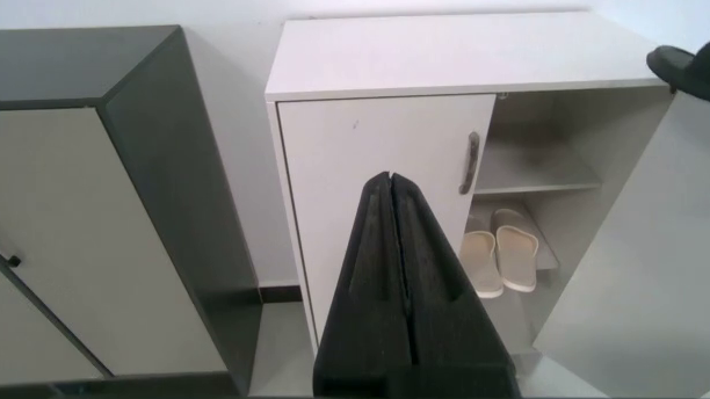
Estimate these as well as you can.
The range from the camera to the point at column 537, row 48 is 48.3 centimeters.
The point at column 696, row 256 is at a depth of 49.6 centimeters.
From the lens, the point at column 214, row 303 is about 69.5 centimeters away.
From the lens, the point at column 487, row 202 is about 85.2 centimeters away.
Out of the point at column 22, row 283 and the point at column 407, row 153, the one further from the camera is the point at column 22, row 283.
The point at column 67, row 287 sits 59.0 centimeters from the camera.
